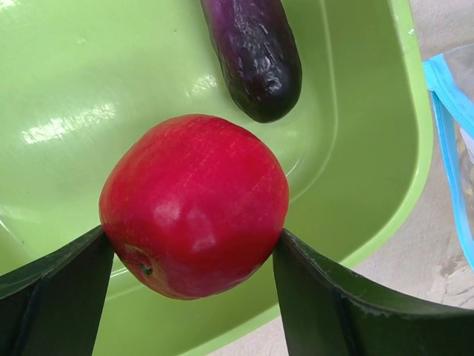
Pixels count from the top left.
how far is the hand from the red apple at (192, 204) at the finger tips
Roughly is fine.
4 cm.
